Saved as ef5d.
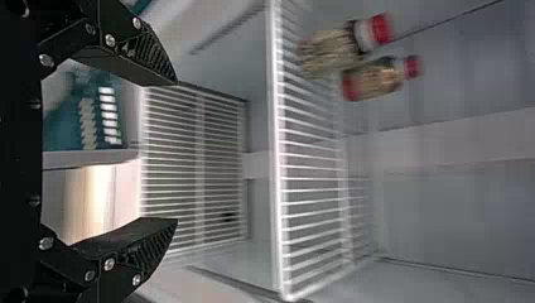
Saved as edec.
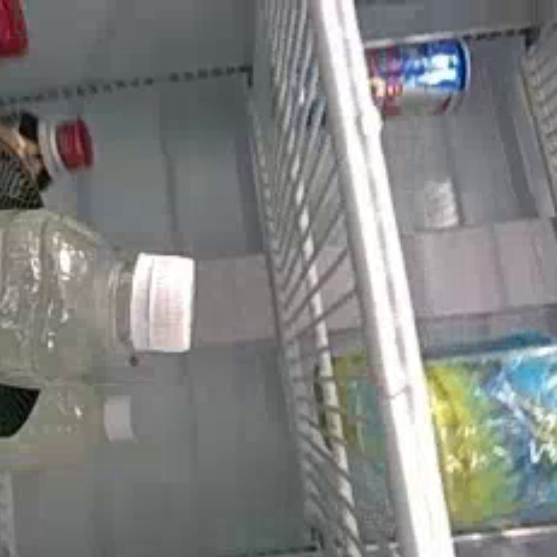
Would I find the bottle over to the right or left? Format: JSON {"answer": "left"}
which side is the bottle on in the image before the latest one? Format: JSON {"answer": "right"}
